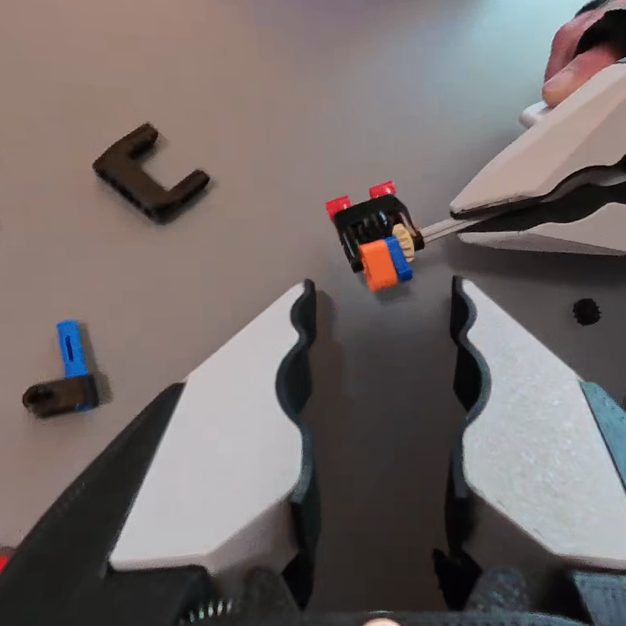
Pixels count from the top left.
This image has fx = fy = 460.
Question: The spot at pixel 602,324 or the spot at pixel 586,471, which one's closer?
A: the spot at pixel 602,324
B: the spot at pixel 586,471
Answer: B

Question: The spot at pixel 358,561 or the spot at pixel 416,176, which one's closer?
A: the spot at pixel 358,561
B: the spot at pixel 416,176
Answer: A

Question: The spot at pixel 192,548 or the spot at pixel 167,175, which one's closer?
A: the spot at pixel 192,548
B: the spot at pixel 167,175
Answer: A

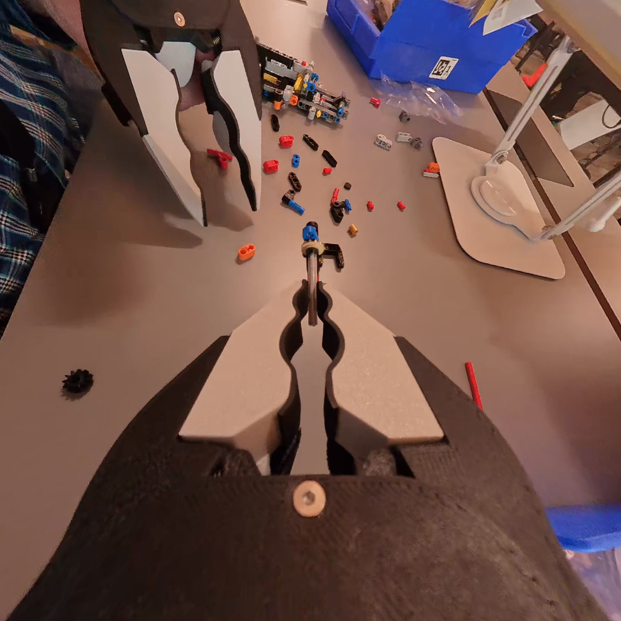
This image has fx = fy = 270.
Question: The spot at pixel 603,180 or the spot at pixel 6,584, which one's closer?
A: the spot at pixel 603,180
B: the spot at pixel 6,584
Answer: B

Question: The spot at pixel 598,378 or the spot at pixel 534,437, which one's closer?
A: the spot at pixel 598,378
B: the spot at pixel 534,437
Answer: B

Question: The spot at pixel 254,105 or the spot at pixel 186,381, which one's closer?
A: the spot at pixel 186,381
B: the spot at pixel 254,105
Answer: A

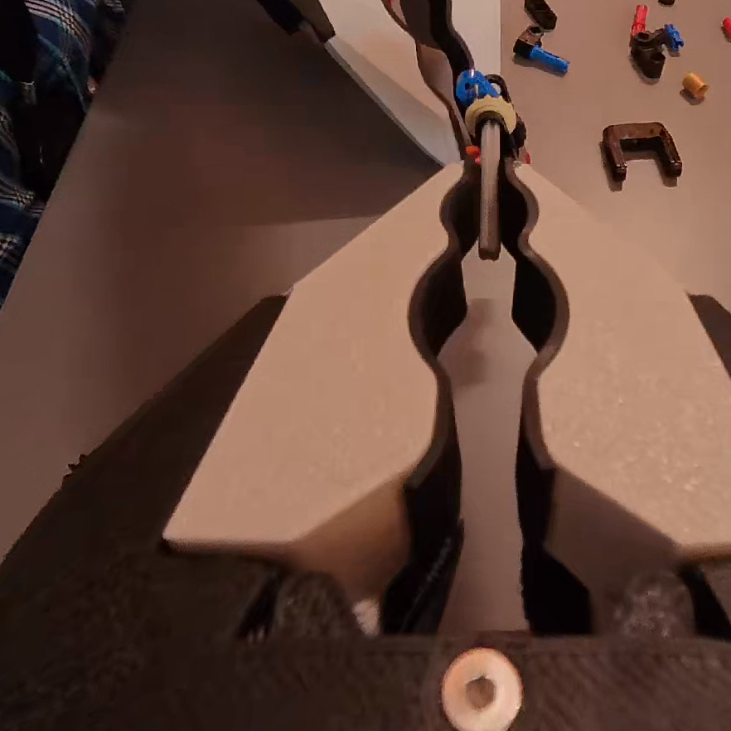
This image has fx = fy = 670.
Question: The spot at pixel 590,112 or the spot at pixel 548,408, which one's closer?
A: the spot at pixel 590,112
B: the spot at pixel 548,408
Answer: B

